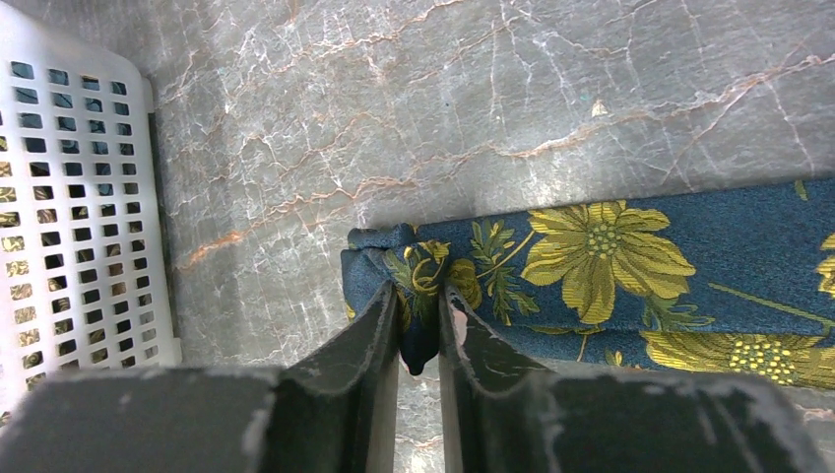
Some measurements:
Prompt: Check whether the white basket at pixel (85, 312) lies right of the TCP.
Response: No

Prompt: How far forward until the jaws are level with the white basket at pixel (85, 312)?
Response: Roughly 0.023 metres

